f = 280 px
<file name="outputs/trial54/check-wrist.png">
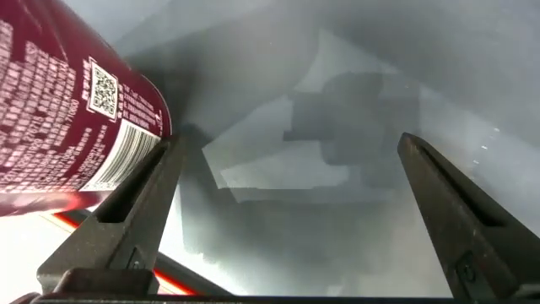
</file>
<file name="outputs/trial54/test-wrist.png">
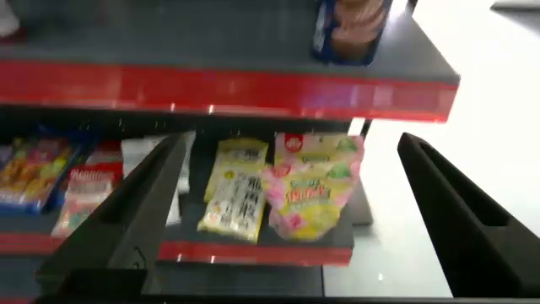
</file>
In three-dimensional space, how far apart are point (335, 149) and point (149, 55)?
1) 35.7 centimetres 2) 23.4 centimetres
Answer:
1
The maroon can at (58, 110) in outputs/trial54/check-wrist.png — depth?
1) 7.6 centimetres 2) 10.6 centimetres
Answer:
1
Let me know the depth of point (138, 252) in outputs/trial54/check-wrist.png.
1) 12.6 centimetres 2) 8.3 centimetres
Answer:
2
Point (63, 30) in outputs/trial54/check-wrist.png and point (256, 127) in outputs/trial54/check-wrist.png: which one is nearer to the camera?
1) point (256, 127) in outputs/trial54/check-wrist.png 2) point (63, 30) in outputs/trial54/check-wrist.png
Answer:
2
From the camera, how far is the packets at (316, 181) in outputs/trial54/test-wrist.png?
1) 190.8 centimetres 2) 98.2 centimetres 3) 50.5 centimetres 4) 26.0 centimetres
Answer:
3
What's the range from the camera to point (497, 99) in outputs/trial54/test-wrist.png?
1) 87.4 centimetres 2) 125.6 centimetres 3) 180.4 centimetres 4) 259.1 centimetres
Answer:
3
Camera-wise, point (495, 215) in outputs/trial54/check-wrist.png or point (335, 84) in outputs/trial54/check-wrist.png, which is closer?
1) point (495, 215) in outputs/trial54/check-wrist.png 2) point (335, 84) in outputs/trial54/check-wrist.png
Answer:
1
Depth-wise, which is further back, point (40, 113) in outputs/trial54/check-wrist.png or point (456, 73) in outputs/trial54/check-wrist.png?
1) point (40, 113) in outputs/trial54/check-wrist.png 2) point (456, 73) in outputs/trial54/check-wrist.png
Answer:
2
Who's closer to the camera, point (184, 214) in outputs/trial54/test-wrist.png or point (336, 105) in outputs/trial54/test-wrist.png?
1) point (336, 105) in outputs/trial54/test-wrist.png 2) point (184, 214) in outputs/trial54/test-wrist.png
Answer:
1
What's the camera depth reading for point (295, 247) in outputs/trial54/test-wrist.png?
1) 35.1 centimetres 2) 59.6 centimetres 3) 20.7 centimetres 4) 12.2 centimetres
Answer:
2
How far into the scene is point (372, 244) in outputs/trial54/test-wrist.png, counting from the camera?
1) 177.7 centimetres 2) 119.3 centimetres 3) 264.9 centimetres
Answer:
2
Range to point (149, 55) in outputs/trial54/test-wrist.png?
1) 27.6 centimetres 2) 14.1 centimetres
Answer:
1
